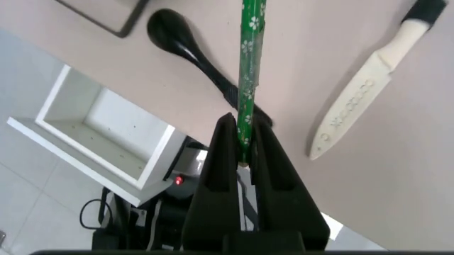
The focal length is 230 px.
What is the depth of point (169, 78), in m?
0.23
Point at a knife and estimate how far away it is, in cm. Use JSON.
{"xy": [371, 78], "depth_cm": 20.5}
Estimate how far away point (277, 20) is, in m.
0.23
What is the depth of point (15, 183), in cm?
114.2
